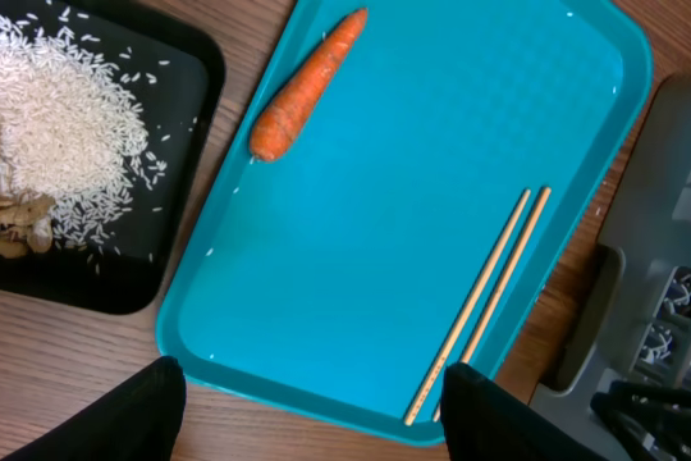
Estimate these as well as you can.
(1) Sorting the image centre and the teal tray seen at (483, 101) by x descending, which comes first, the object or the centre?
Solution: The object
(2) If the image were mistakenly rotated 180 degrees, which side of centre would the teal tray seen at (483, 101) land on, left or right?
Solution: Left
